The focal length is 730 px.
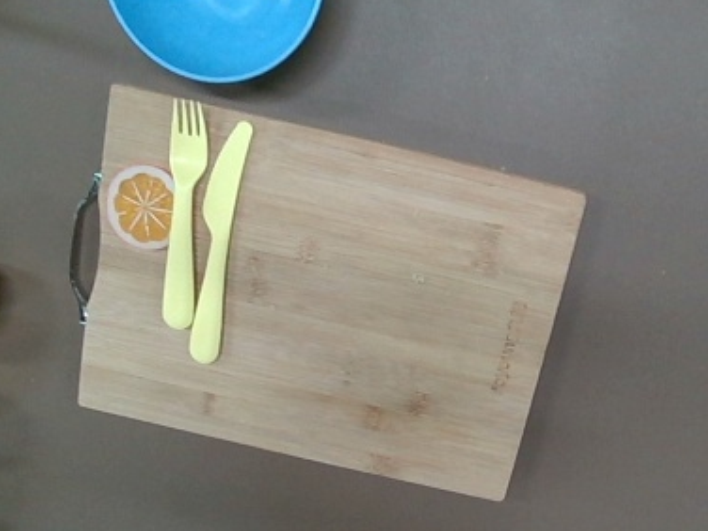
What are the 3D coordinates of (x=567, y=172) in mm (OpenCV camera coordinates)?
(148, -64, 495)

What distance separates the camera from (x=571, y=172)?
494 millimetres

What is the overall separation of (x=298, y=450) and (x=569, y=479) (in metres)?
0.207

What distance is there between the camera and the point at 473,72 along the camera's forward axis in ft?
1.621

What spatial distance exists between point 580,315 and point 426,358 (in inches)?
4.56

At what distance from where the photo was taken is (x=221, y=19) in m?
0.502

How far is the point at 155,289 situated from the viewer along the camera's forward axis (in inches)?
21.25

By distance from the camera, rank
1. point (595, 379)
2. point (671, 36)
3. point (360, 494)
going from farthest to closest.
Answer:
point (360, 494) > point (595, 379) > point (671, 36)

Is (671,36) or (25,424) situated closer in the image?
(671,36)

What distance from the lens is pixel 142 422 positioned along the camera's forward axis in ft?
1.879

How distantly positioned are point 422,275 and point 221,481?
229 mm

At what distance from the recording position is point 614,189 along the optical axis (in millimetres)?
492

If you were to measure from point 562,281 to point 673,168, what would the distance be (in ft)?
0.356

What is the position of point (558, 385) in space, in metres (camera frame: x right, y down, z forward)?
(0.151, 0.088, 0.521)

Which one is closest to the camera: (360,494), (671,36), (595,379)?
(671,36)

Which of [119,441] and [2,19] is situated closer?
[2,19]

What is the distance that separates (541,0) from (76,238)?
36.3cm

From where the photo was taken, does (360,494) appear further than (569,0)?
Yes

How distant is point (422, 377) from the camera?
0.524 meters

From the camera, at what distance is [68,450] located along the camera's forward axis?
1.922 feet

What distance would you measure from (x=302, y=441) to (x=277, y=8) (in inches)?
11.89

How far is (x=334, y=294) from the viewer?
522 mm

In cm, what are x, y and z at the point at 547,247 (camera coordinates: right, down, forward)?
(13.4, -1.2, 49.5)
